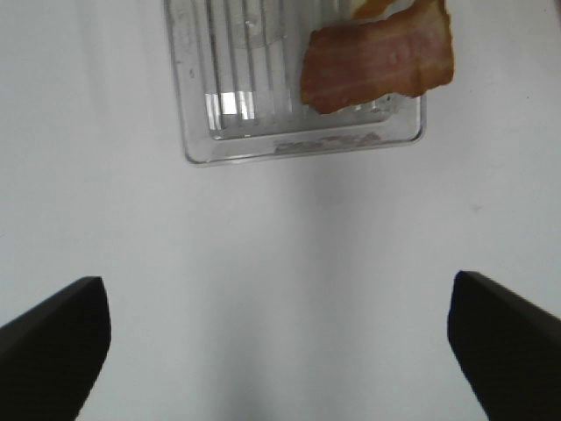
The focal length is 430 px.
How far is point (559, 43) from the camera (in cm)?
27.8
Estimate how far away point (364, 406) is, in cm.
33.2
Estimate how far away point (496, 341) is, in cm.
10.0
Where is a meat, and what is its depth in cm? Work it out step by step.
Location: (401, 54)
Opposite edges: (302, 70), (451, 41)
Apparent size = √((451 - 302)² + (70 - 41)²) = 152 px
Actual size ≈ 8.9 cm
Distance = focal length · actual size / apparent size = 430 · 8.9 / 152 = 25.2 cm
